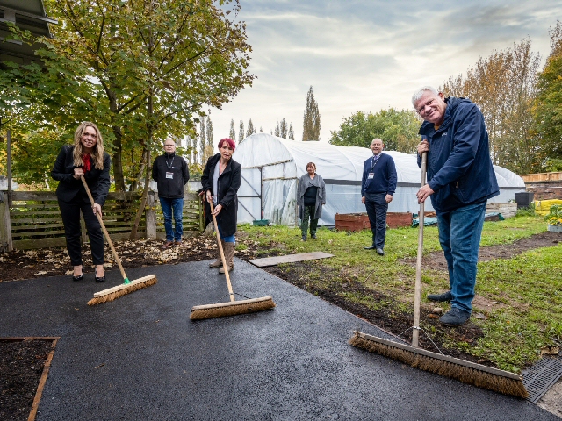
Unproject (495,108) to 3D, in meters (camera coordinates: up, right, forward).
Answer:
(8.39, 17.62, 25.09)

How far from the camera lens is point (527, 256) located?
222 inches

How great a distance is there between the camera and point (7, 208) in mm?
5536

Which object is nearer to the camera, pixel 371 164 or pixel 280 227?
pixel 371 164

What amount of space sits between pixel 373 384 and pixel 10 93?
571 centimetres

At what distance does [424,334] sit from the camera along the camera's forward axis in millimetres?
2509

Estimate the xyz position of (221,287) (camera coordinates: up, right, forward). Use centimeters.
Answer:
(-98, -76, 391)

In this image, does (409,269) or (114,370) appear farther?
(409,269)

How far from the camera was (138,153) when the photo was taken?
740 cm

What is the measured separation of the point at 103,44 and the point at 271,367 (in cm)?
680

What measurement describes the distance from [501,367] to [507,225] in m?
11.7

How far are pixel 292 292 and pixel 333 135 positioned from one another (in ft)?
131

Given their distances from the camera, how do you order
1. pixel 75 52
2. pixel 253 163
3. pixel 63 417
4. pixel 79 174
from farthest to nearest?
pixel 253 163 > pixel 75 52 > pixel 79 174 > pixel 63 417

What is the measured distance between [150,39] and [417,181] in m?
11.1

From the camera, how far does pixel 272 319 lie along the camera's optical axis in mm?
2902

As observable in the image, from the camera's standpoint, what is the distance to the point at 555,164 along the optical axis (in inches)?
902

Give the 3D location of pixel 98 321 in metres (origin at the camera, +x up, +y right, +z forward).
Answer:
(-1.03, -1.69, 2.84)

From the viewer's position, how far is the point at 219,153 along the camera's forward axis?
4.36m

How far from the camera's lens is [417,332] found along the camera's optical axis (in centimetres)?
218

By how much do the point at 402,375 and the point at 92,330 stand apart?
8.27ft

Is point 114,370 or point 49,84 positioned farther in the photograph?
point 49,84

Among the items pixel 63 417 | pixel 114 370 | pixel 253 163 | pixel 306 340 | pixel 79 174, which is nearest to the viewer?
pixel 63 417

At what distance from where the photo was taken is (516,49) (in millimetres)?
24811
